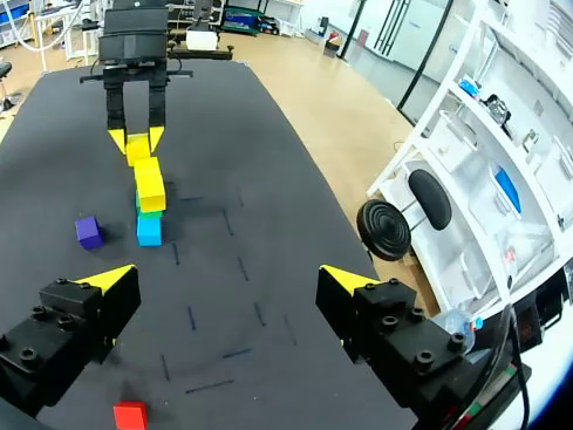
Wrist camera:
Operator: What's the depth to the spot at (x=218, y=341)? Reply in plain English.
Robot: I'd estimate 26.3 centimetres.
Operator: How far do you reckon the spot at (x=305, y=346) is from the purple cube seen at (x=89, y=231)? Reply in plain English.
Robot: My estimate is 31.4 centimetres.
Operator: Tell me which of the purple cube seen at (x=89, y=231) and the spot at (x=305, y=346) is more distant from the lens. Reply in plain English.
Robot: The spot at (x=305, y=346) is the more distant one.
